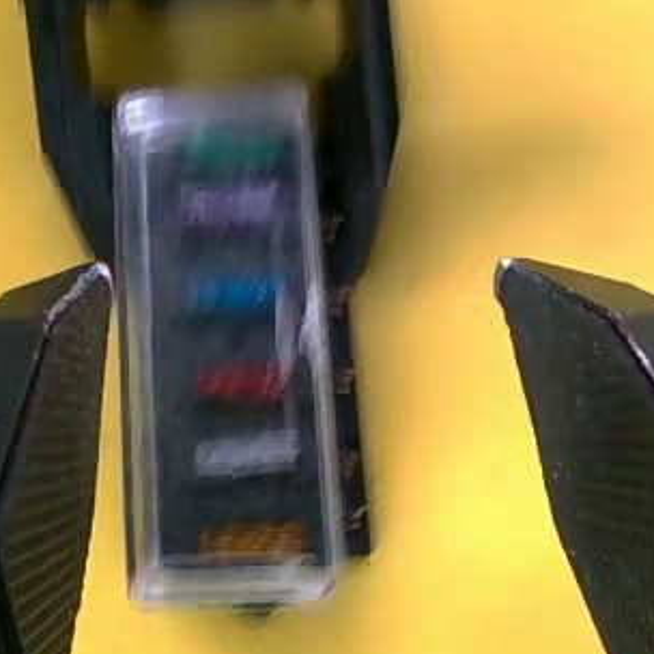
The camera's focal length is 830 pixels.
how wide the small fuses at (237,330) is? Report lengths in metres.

0.039m.

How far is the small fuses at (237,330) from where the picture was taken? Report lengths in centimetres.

15.5cm.

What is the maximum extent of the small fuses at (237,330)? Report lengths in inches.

3.8in.

